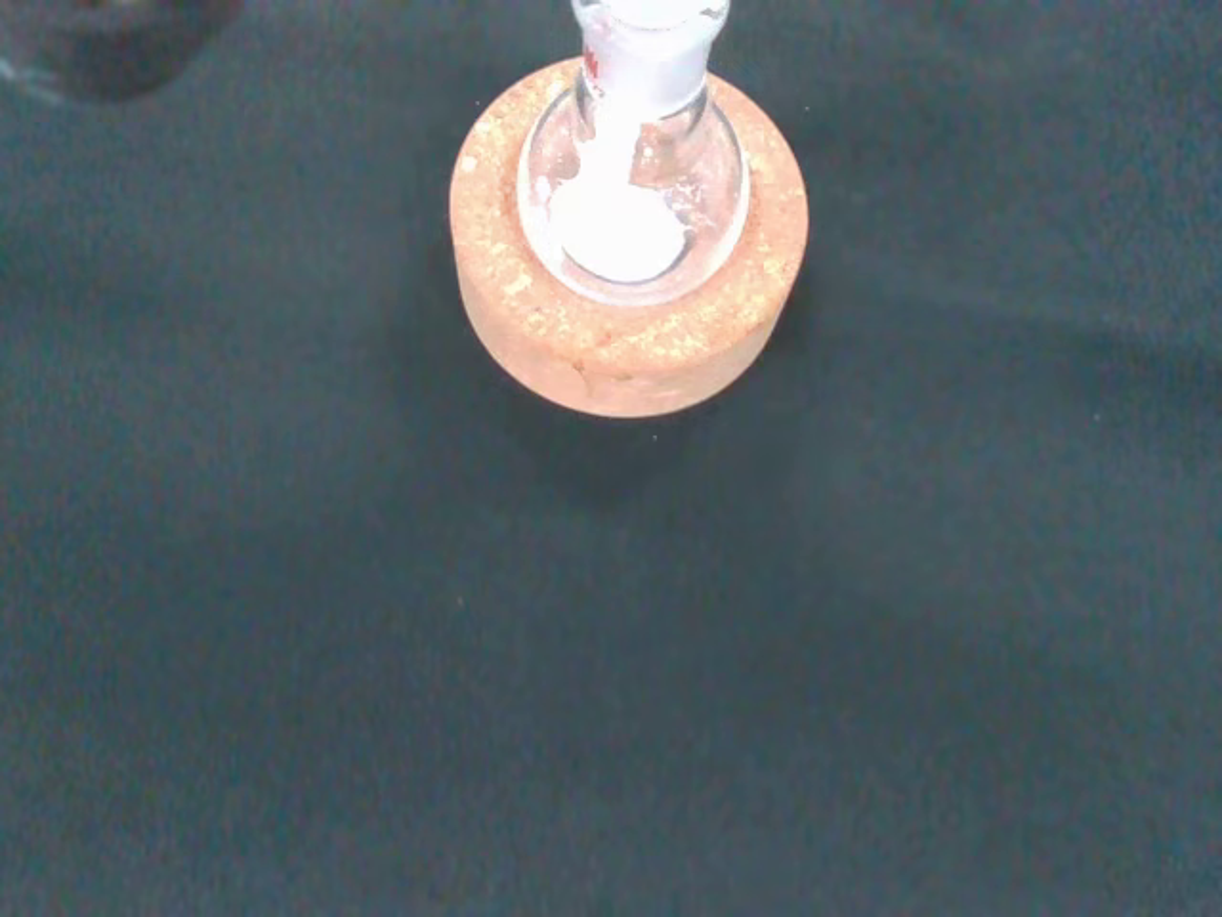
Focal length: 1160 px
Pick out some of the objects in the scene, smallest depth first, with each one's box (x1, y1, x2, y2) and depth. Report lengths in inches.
1. clear glass flask: [517, 0, 750, 306]; 9.2 in
2. cork ring stand: [451, 59, 808, 418]; 9.6 in
3. dark glass object: [0, 0, 242, 101]; 11.4 in

